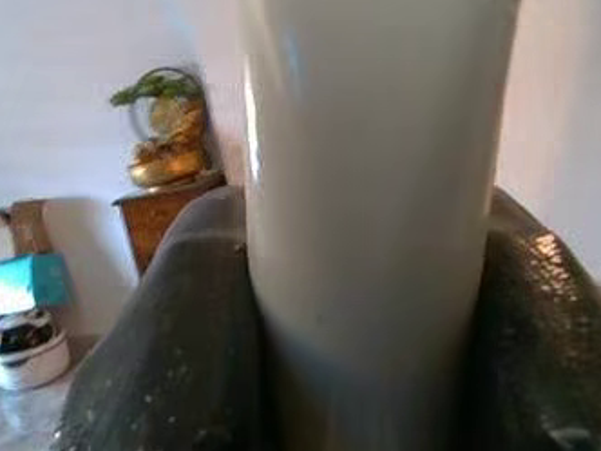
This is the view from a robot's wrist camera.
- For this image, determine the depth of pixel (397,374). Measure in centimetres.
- 6.6 centimetres
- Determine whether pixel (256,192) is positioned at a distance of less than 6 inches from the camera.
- Yes
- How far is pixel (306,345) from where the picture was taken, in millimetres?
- 66 millimetres
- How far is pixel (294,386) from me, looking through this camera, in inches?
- 2.7 inches
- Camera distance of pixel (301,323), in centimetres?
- 6.5 centimetres
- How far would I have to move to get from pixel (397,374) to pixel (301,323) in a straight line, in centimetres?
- 1.0 centimetres
